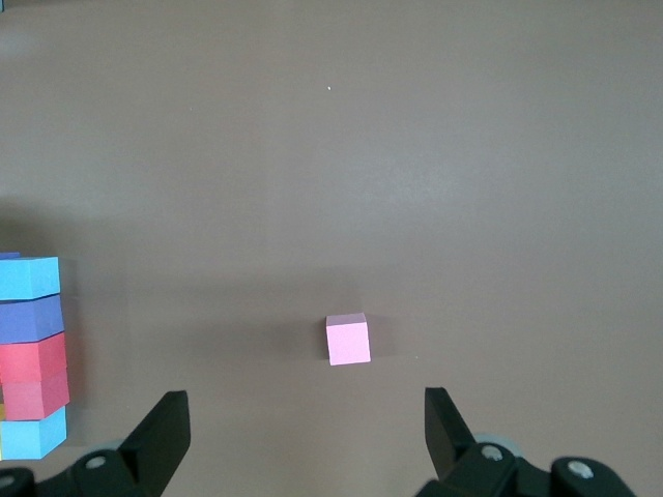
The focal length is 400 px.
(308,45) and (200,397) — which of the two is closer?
(308,45)

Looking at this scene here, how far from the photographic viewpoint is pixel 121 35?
61.9 cm

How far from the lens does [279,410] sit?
662 mm

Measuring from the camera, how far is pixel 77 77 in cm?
62.6

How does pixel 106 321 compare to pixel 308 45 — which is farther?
pixel 106 321

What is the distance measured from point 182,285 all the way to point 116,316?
0.407 ft

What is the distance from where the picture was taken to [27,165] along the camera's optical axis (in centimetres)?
63.8

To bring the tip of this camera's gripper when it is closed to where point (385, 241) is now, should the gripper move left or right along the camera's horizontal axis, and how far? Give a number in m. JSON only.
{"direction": "right", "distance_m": 0.093}

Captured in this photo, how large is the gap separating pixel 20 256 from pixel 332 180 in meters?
0.522

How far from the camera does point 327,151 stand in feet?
2.059

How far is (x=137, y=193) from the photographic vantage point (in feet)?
2.092

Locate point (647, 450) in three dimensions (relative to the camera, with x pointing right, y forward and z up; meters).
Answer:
(0.517, 0.656, -0.331)

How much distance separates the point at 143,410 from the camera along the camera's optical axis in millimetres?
666

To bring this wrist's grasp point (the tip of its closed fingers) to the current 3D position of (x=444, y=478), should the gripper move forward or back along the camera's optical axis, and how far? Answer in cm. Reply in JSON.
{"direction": "back", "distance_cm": 7.6}

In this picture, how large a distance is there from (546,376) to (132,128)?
77.7cm

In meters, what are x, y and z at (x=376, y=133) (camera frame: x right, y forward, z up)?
(0.066, 0.624, 0.182)

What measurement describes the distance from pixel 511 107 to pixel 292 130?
34.1 centimetres

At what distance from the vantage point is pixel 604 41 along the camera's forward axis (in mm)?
606

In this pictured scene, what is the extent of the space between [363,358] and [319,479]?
0.248 meters

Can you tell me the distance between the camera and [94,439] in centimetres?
67.1

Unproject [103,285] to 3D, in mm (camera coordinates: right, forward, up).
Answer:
(-378, 651, -57)

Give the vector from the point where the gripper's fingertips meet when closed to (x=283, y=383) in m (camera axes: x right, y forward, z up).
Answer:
(-0.073, 0.495, -0.160)

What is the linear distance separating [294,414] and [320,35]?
1.991 feet

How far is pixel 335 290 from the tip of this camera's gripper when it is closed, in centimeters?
48.1
